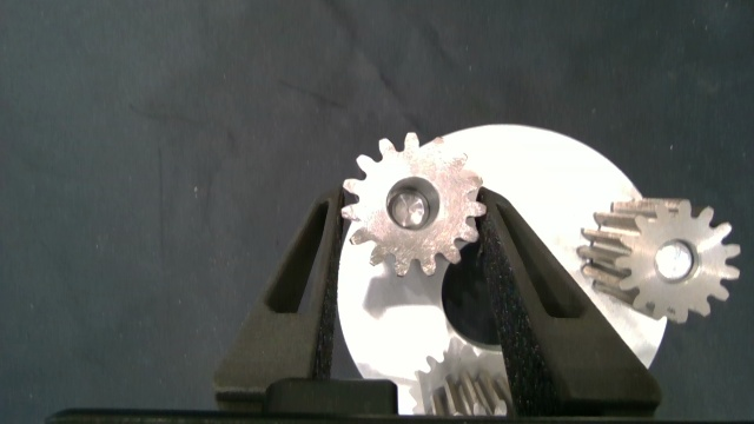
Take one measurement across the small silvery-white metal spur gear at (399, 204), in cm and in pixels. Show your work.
Physical size ≈ 3.6 cm
Opposite edges: (352, 204), (481, 204)
Size in the image = 481 − 352 = 129 px
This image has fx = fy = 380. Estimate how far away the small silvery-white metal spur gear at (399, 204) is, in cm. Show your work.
Distance = focal length × physical size ÷ size in the image = 380 × 3.6 ÷ 129 = 10.6 cm
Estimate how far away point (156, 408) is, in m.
0.177
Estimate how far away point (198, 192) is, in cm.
17.3
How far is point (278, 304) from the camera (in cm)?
8.1
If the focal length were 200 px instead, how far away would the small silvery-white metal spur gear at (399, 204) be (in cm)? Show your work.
Distance = focal length × physical size ÷ size in the image = 200 × 3.6 ÷ 129 = 5.6 cm
